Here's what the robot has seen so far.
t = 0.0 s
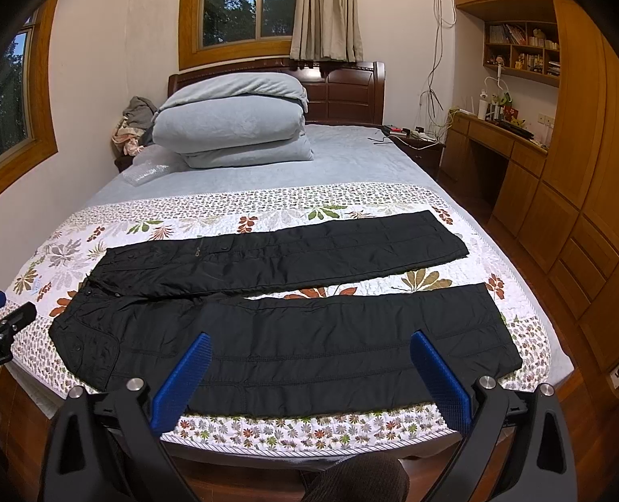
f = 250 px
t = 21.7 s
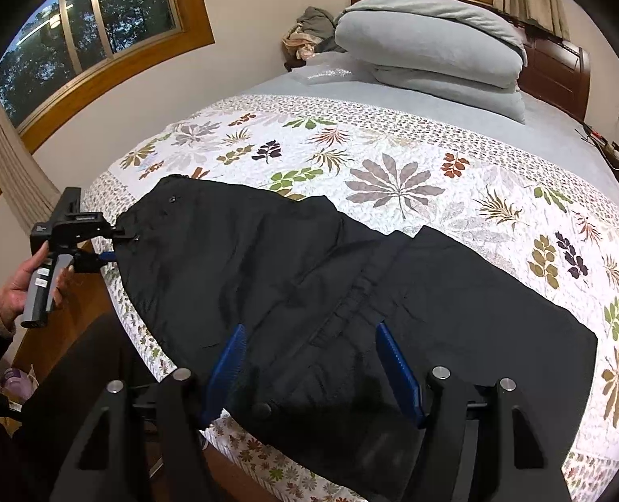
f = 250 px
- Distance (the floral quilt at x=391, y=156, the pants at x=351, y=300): 353 mm
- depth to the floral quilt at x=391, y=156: 440 mm
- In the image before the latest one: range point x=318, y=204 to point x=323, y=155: 510 mm
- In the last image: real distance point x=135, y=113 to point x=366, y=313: 1520 mm
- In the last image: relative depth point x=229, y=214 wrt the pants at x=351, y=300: 90 mm
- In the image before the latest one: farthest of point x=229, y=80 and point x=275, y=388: point x=229, y=80
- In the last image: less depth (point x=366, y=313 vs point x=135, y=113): point x=366, y=313
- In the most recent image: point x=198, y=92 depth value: 1212 mm
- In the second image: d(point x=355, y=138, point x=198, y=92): 1315 mm
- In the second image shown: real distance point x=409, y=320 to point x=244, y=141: 539 mm
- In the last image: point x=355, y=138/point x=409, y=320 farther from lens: point x=355, y=138
